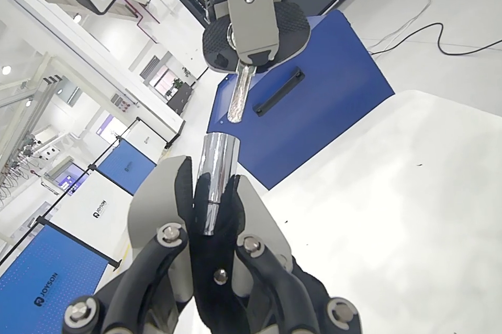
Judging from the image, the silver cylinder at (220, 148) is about five centimetres long.
